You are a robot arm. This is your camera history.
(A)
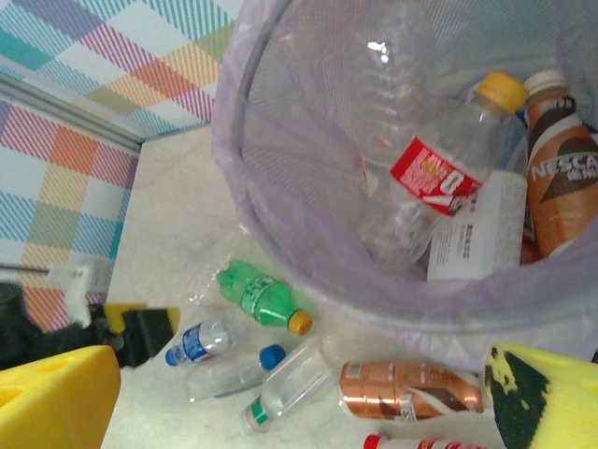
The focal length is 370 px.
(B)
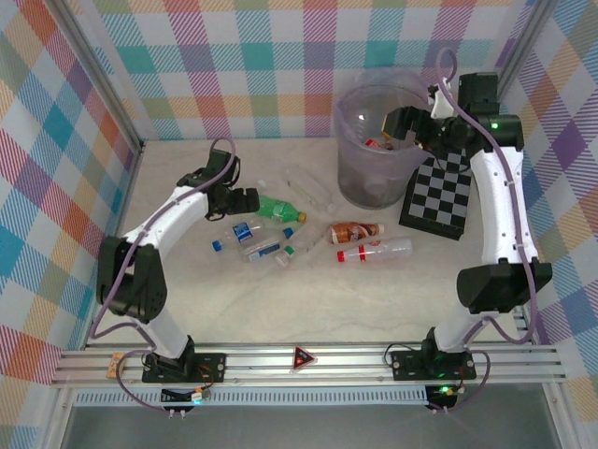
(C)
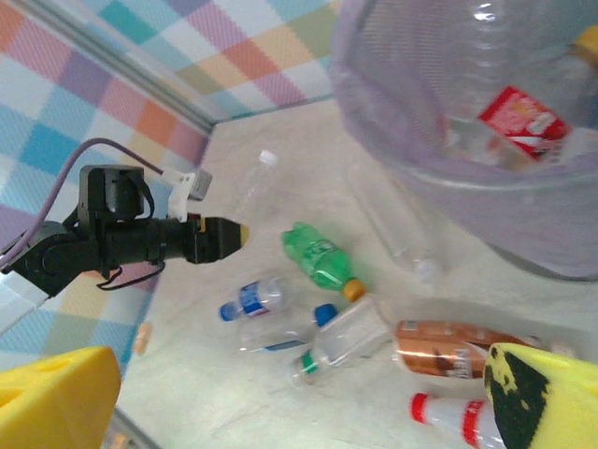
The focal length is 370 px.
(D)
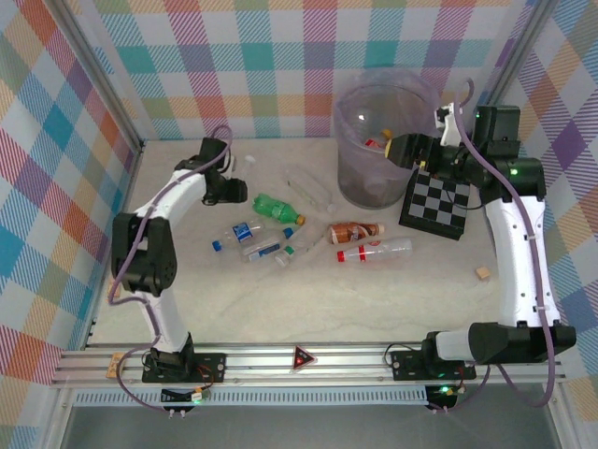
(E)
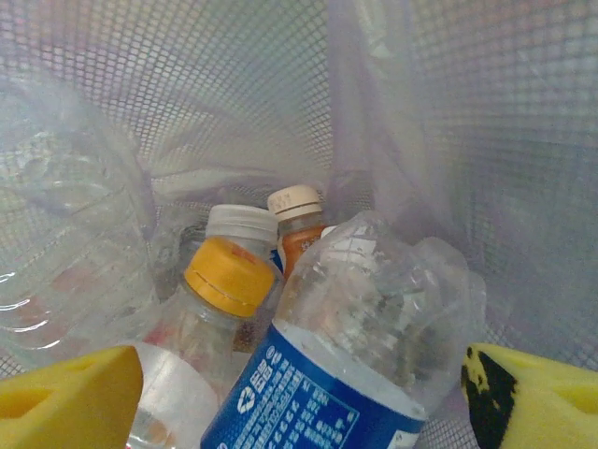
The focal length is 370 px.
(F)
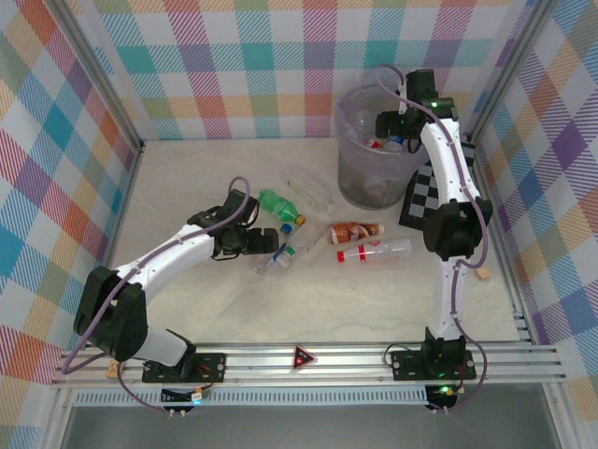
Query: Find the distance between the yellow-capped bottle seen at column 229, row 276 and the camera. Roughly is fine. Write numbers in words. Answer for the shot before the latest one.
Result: Thirteen centimetres.
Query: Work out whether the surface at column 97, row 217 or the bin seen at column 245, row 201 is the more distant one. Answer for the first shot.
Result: The surface at column 97, row 217.
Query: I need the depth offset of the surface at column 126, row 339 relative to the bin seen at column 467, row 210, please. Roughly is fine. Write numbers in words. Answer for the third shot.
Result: Sixty-six centimetres.
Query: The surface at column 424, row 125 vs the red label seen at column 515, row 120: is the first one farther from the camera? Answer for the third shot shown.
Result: Yes.
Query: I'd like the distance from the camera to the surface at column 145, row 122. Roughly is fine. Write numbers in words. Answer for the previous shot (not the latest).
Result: Sixteen centimetres.
